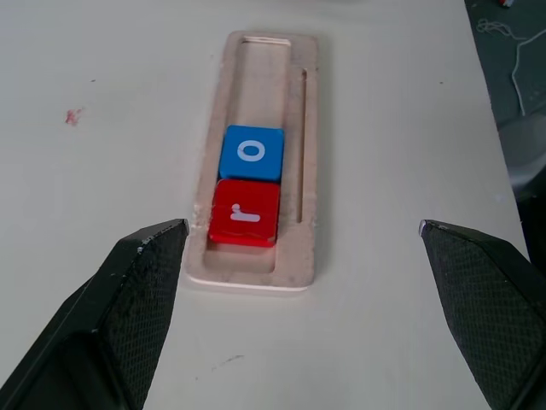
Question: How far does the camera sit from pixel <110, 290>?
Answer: Roughly 62 millimetres from the viewpoint.

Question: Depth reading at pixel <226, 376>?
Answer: About 137 millimetres from the camera.

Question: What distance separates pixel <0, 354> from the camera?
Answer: I'd estimate 134 millimetres.

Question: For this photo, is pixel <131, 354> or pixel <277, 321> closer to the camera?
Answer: Pixel <131, 354> is the nearer one.

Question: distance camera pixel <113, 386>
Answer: Approximately 61 millimetres.

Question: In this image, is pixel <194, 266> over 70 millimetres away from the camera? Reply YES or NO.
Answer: YES.

